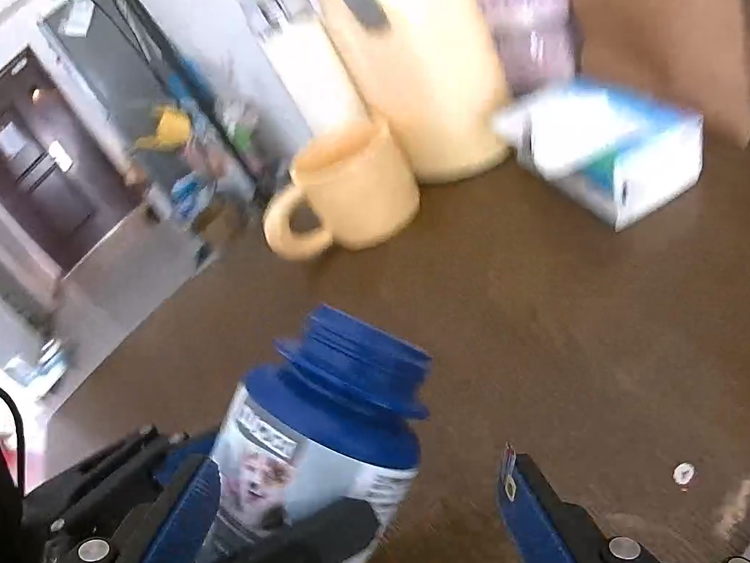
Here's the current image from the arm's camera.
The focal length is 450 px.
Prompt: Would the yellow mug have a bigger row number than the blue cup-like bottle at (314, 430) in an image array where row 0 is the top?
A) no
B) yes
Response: A)

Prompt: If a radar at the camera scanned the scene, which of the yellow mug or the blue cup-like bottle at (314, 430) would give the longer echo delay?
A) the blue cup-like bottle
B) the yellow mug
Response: B)

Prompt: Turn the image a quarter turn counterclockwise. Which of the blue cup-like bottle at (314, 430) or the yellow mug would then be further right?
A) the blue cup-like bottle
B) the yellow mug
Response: A)

